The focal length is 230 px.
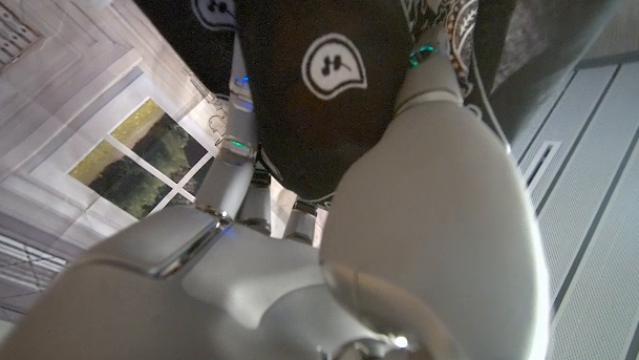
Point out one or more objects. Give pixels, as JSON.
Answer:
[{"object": "black cloth", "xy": [321, 72]}]

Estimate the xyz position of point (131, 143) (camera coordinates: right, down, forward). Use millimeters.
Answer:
(-317, -57, 404)

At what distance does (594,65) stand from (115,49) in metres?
2.518

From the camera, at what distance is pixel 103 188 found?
0.402 meters

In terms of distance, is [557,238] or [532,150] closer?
[557,238]

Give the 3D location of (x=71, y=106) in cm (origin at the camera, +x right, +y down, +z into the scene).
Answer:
(-37.1, -10.1, 36.2)

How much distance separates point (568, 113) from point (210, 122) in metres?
2.033

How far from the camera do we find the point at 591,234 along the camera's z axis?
99.1 cm

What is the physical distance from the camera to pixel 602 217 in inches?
39.59

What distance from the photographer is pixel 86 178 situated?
390 mm

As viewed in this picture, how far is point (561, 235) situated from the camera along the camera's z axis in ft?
3.429

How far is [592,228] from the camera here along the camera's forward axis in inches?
39.49

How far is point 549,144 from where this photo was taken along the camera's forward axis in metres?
1.369

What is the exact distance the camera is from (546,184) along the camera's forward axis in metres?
1.232

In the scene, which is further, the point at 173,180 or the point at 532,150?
the point at 532,150

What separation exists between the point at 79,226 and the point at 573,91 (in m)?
2.427

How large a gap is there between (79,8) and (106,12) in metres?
0.030

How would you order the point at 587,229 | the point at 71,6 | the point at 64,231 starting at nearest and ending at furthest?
the point at 71,6, the point at 64,231, the point at 587,229
